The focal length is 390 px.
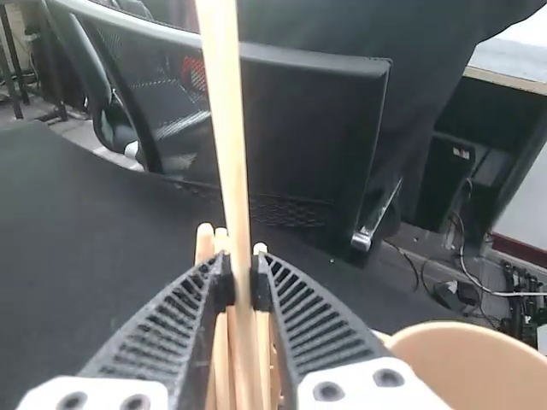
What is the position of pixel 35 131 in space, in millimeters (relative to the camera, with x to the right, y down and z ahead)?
(-313, -92, 524)

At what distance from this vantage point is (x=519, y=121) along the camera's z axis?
1517 millimetres

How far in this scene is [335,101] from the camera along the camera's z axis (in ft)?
1.37

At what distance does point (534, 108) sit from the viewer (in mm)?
1471

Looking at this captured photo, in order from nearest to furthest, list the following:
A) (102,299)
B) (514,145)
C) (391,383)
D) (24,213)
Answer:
(391,383) → (102,299) → (24,213) → (514,145)

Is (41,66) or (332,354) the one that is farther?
(41,66)

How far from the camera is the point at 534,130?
150.7cm

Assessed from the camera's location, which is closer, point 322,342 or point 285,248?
point 322,342

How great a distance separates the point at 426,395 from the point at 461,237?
2.04 m

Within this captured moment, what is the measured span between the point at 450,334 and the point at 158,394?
0.429 ft

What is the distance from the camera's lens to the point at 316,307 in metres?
0.10

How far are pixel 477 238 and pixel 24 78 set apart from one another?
2296 millimetres

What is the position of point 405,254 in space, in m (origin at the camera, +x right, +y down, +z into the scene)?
(0.619, 0.251, 1.757)

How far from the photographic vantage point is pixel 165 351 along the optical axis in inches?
3.38

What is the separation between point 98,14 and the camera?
435mm

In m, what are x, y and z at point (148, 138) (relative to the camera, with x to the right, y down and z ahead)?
(-0.178, -0.090, 0.577)

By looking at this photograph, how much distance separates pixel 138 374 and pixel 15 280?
32.8 centimetres

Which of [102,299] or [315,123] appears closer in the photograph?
[102,299]

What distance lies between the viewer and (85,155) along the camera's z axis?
496mm

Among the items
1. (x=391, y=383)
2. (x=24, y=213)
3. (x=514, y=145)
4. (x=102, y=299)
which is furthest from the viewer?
(x=514, y=145)

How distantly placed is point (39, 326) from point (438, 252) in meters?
1.77

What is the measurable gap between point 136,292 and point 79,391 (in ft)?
0.95

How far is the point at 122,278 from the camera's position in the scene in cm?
35.6
